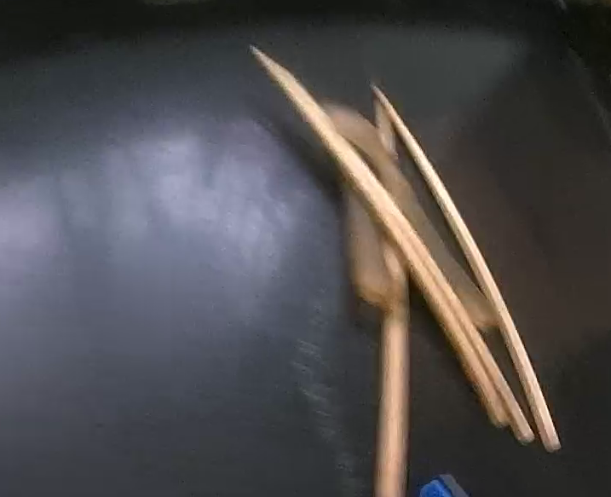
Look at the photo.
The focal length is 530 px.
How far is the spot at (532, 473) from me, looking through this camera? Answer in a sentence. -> I'd estimate 22.1 cm.
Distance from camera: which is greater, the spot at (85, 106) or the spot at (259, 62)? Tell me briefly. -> Looks like the spot at (259, 62).
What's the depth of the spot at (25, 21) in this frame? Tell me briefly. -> 30.1 cm or so.
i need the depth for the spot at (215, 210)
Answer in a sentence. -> It's about 24.9 cm away.
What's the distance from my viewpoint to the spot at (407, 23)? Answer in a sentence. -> I'd estimate 42.5 cm.
